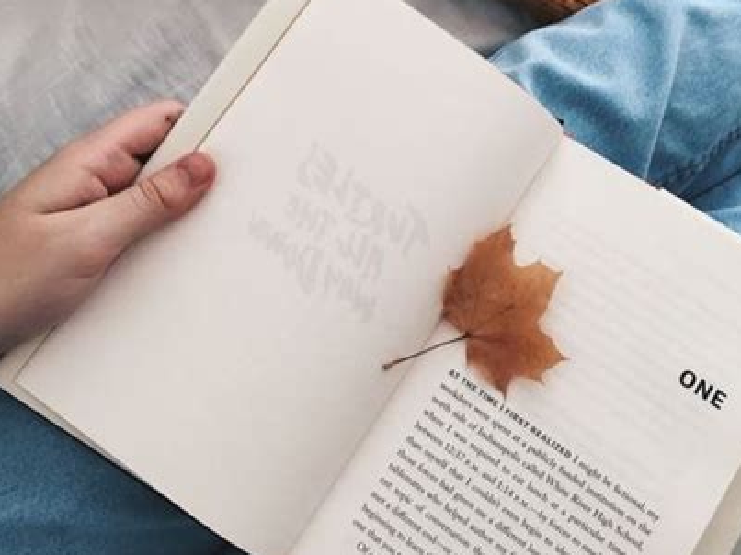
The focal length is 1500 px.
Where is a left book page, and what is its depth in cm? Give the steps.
Pixel: (296, 261)
Edge pixels: (148, 482), (440, 30)
Apparent size = √((440 − 148)² + (482 − 30)²) = 538 px
True size ≈ 22.1 cm
Distance = focal length × true size / apparent size = 1500 × 22.1 / 538 = 61.6 cm
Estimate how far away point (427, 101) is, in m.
0.628
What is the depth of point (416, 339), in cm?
61.7
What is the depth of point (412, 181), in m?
0.623
